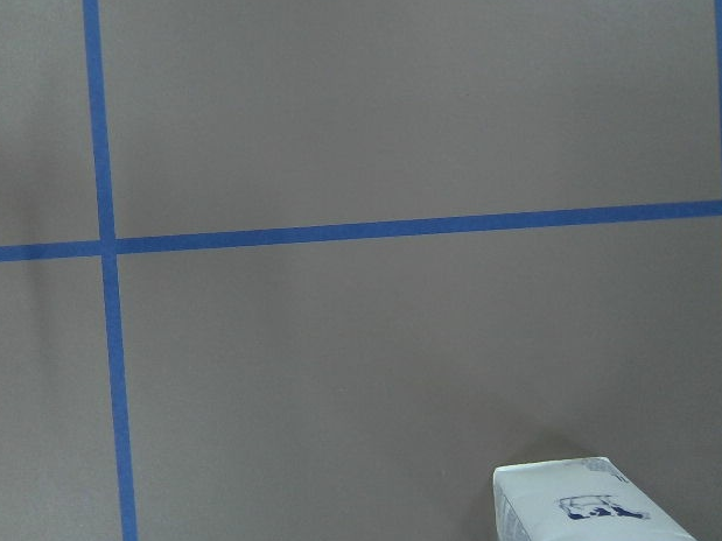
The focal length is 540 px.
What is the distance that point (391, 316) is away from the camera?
1.147 feet

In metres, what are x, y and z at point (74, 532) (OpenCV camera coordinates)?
(-0.189, 0.173, 0.354)

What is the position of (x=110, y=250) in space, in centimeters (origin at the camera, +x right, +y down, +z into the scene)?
(-16.2, -1.3, 35.0)

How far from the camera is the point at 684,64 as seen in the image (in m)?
0.34

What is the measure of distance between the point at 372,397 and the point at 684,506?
0.21 metres

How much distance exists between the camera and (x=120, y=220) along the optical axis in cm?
35.0

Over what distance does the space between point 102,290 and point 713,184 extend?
0.40 m

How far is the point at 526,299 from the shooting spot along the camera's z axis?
34.8 cm

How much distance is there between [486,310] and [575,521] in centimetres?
13.1

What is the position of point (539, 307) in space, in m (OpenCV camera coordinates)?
(0.114, 0.024, 0.348)

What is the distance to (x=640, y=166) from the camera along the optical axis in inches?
13.62

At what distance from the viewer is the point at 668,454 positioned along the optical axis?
13.74 inches

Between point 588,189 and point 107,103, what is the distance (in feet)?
1.02

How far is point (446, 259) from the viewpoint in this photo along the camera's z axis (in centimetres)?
34.8

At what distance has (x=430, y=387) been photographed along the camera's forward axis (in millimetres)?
350

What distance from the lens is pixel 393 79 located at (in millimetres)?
346

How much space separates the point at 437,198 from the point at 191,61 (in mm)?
180

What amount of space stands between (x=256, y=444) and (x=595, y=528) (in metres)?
0.20
